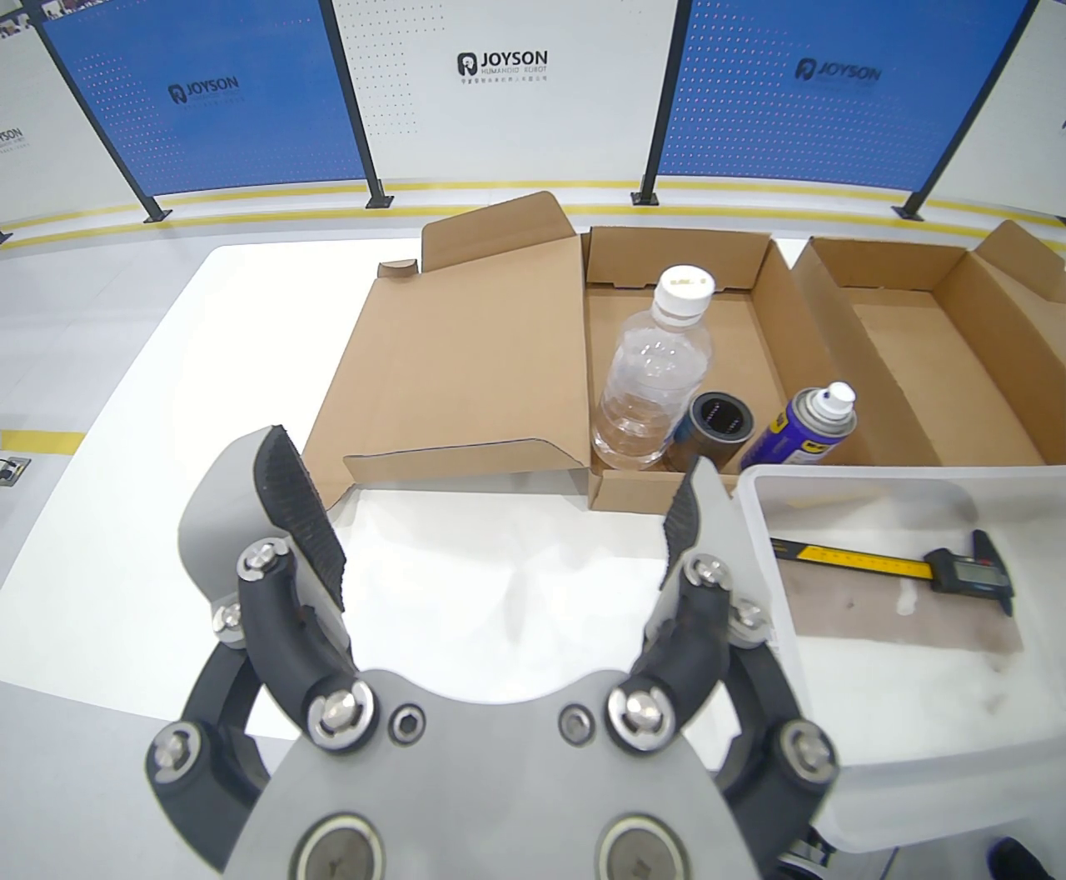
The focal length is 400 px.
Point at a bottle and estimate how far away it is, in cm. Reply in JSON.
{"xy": [660, 365], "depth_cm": 25.8}
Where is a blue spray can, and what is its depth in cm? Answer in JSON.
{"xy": [816, 420], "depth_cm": 27.1}
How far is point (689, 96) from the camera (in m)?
1.720
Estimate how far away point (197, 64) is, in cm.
170.8
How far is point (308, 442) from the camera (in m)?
0.391
